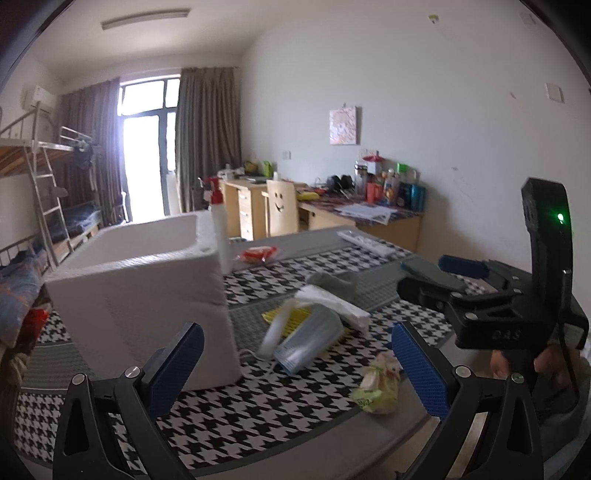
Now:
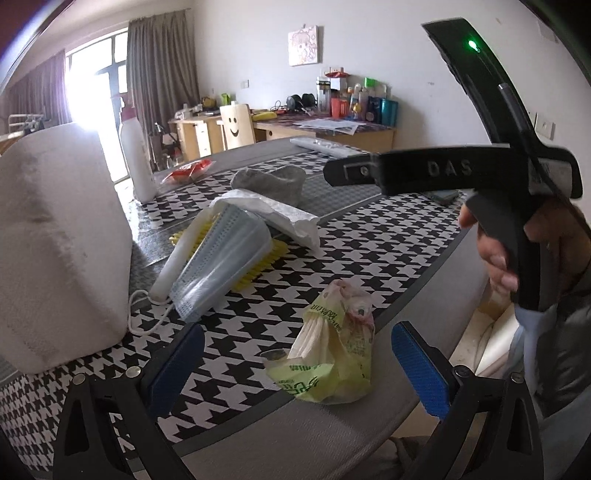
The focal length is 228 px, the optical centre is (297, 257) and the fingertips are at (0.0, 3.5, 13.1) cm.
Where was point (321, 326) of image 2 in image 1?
[376, 374]
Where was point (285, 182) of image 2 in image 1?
[346, 284]
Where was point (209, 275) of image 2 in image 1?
[307, 347]
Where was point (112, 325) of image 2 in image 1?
[235, 371]
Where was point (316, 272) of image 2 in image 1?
[365, 347]
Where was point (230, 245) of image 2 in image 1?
[320, 330]
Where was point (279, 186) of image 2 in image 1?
[342, 286]
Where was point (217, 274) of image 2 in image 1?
[312, 347]
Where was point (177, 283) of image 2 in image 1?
[280, 348]
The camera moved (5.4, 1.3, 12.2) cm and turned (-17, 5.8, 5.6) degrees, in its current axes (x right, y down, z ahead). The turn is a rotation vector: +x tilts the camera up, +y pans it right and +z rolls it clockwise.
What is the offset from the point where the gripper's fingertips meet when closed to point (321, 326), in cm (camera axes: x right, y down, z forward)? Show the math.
In image 1: (376, 374)
Lens distortion: too large to triangulate
Depth ≈ 11.2 cm
Right of the camera ≈ 1.3 cm
Down from the camera ≈ 3.5 cm
From the fingertips = (right, down, depth) − fingertips = (1.3, 3.5, 11.2) − (0.0, 3.5, 13.1) = (1.3, 0.0, -1.9) cm
If I closed now, would that point be between the fingertips? yes
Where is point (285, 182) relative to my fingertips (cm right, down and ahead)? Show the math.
In image 1: (346, 284)
Lens distortion: small
With the camera's turn undone = (346, 284) rotated by (17, -5.8, -5.6) degrees = (322, 212)
Shift in x = 322 − 285 = 37 px
Pixels from centre = 322 − 297 = 25 px
Depth = (focal length × move right − pixels from centre × move ahead) ÷ shift = (228 × 5.4 − 25 × 12.2) ÷ 37 = (1231.2 − 305) ÷ 37 = 926.2 ÷ 37 = 25.0 cm
Right of the camera ≈ -1.3 cm
Down from the camera ≈ -8.5 cm
From the fingertips = (right, down, depth) − fingertips = (-1.3, -8.5, 25.0) − (0.0, 3.5, 13.1) = (-1.3, -12.0, 11.9) cm
If I closed now, would that point be between the fingertips? no
